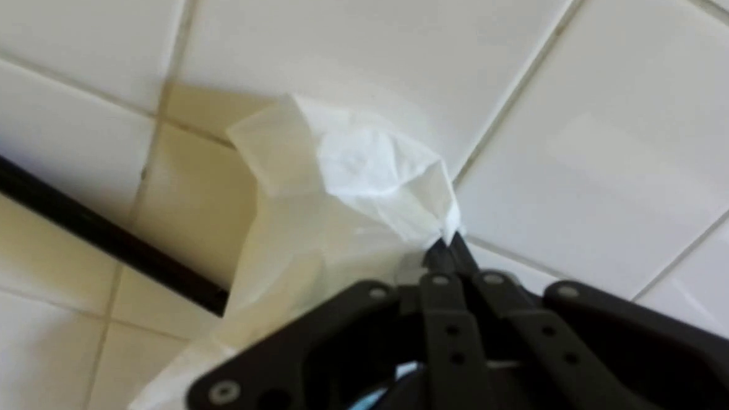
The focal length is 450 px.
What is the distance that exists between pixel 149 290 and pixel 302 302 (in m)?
0.097

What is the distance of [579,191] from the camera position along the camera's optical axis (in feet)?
0.614

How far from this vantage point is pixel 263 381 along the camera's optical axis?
0.088 meters

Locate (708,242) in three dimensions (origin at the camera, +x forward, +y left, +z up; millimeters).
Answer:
(201, -151, -16)

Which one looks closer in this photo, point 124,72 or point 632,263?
point 124,72

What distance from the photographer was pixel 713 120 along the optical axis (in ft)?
0.565

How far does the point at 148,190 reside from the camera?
18.3cm

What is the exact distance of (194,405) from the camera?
8.0 cm

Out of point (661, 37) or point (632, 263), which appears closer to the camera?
point (661, 37)

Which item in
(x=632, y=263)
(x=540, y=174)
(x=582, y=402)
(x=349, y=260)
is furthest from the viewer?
(x=632, y=263)

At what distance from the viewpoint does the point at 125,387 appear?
0.243 meters

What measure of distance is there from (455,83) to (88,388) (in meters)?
0.245

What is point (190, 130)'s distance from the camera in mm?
170

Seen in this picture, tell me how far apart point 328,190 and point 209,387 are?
0.082 metres

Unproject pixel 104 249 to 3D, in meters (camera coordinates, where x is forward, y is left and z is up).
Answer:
(0.191, 0.110, -0.019)

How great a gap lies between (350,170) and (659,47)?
0.114 m

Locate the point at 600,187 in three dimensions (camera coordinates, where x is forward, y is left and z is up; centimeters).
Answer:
(18.6, -9.6, 0.7)

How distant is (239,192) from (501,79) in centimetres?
10.9

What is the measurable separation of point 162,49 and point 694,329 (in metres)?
0.174

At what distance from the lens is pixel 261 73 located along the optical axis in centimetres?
16.0

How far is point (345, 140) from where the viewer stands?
0.524ft

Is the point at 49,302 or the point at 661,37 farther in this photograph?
the point at 49,302

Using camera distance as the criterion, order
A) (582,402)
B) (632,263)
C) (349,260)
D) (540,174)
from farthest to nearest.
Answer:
(632,263) > (540,174) > (349,260) > (582,402)
